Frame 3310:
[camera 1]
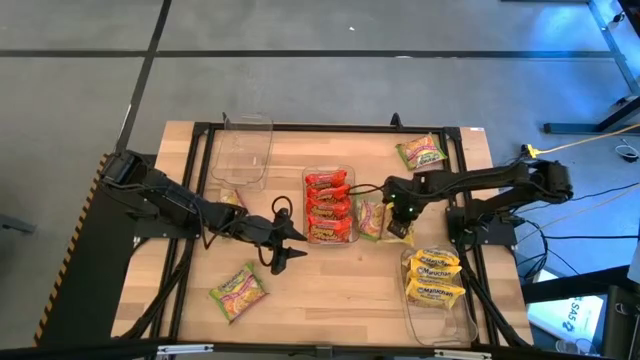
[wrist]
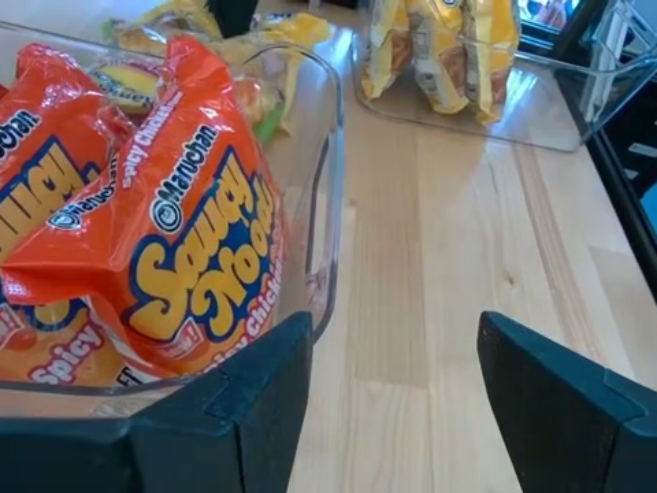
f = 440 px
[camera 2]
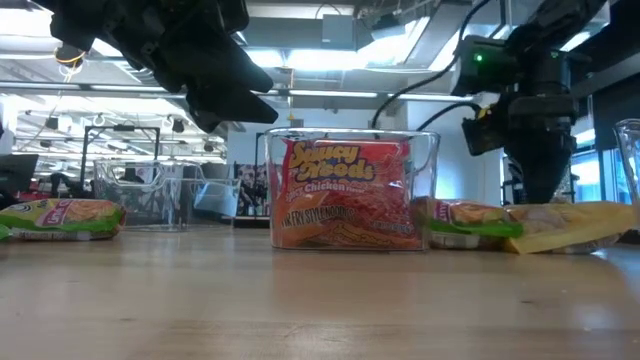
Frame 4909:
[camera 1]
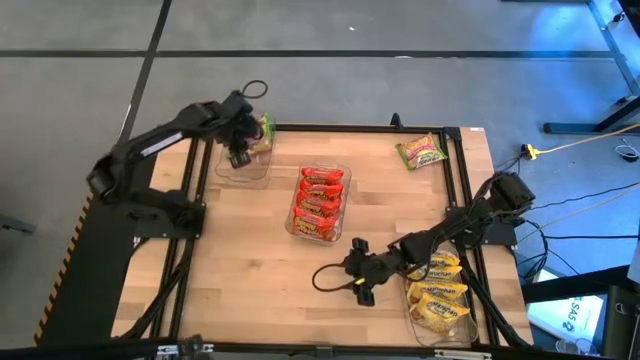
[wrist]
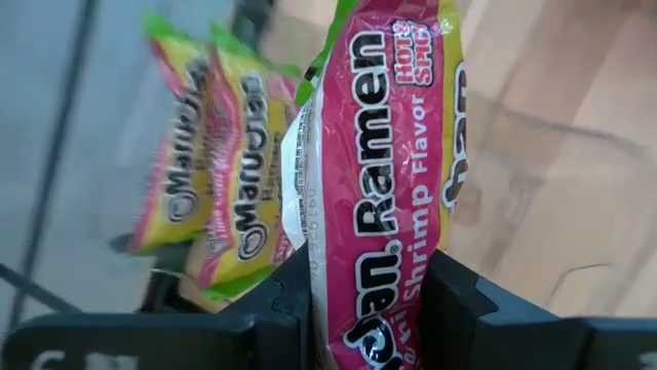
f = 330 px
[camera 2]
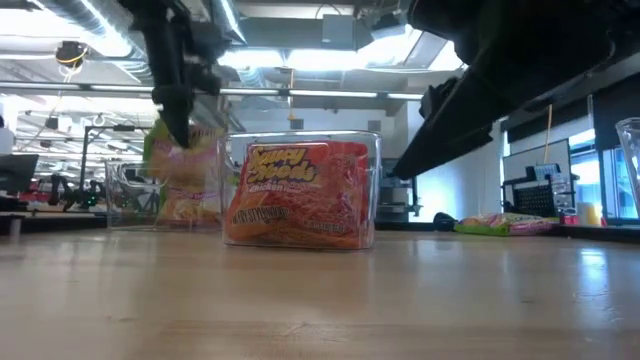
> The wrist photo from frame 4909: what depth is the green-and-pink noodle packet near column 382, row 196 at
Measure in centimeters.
6.5cm.
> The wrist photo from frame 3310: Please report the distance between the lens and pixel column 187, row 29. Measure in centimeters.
32.8cm.
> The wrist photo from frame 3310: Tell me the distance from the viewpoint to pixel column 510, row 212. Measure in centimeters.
34.5cm.
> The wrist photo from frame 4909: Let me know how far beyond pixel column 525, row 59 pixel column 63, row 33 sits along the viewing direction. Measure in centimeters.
107.6cm.
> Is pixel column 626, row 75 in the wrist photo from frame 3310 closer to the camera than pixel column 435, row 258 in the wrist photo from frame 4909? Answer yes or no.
No.
